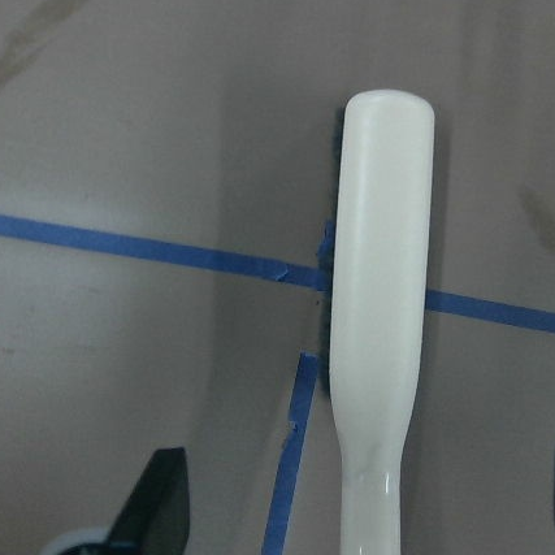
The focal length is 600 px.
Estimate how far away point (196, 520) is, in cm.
28.8
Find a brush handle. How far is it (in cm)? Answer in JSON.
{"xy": [378, 285], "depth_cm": 24.5}
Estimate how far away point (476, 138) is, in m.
0.304
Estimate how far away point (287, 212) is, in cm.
29.5
